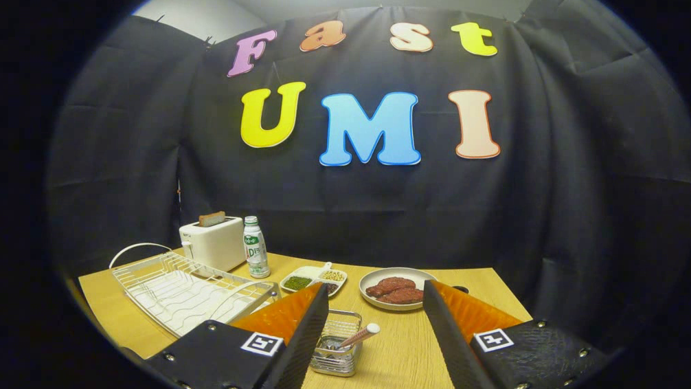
Could you estimate how far the spot at <308, 196> is from the camera? [cm]
81.0
Could you estimate how far the spot at <409, 302> is from the camera? [cm]
42.5
Could you estimate how far the spot at <529, 114> is from the camera? [cm]
58.0
Could you estimate how far the spot at <360, 82> is from the camera? [cm]
76.1
Could you estimate how far the spot at <410, 149> is from the camera? [cm]
72.4
Could you estimate how far the spot at <419, 137> is from the camera? [cm]
71.5
Give me the range from the camera to the spot at <477, 194>. [cm]
66.6
